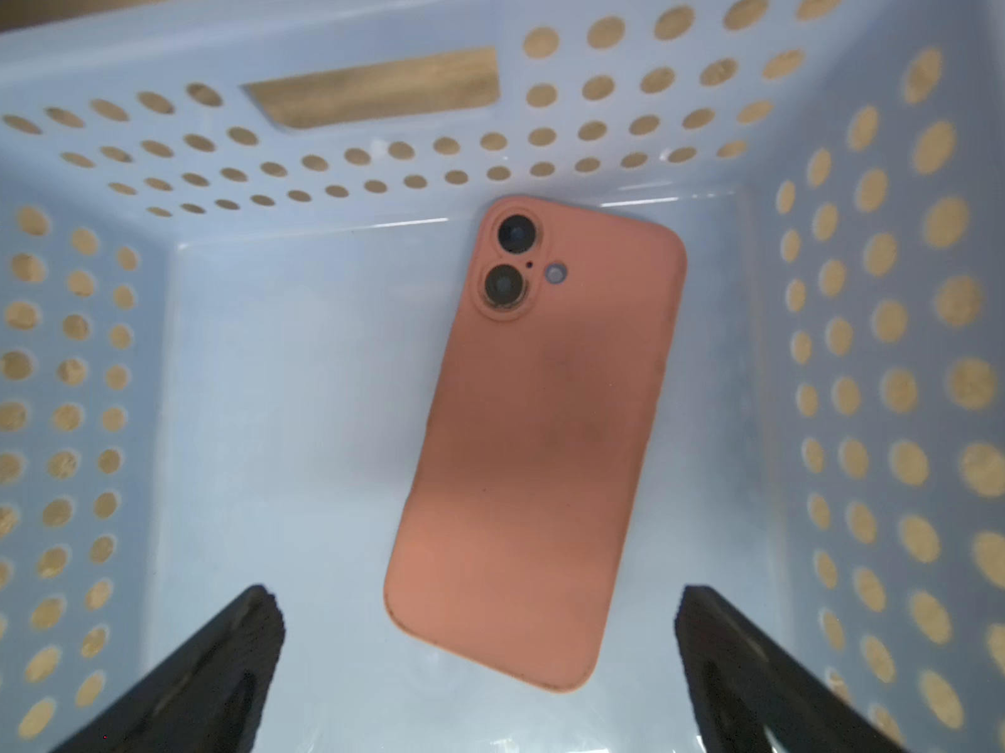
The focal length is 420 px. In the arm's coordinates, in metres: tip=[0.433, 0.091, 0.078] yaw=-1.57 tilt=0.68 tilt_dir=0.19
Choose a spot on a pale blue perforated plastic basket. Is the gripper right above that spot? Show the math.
Pale blue perforated plastic basket: pixel (142, 455)
Spot straight below the gripper: (503, 563)
Gap right in the image ≈ -0.144 m
Gap up in the image ≈ 0.033 m
Image right, in the arm's axes = (cos(yaw), sin(yaw)) = (cos(-1.57), sin(-1.57)) = (0.001, -1.000)
Image up, in the arm's axes = (-sin(yaw), cos(yaw)) = (1.000, 0.001)
Move = gap right · image right + gap up · image up = -0.144 · (0.001, -1.000) + 0.033 · (1.000, 0.001) = (0.033, 0.144) m
New position = tip + move = (0.433, 0.091) + (0.033, 0.144) = (0.466, 0.235) m
Distance to move = √(0.033² + 0.144²) = 0.148 m
Lined up (within 0.02 m)? 0.148 ≥ 0.02, so no
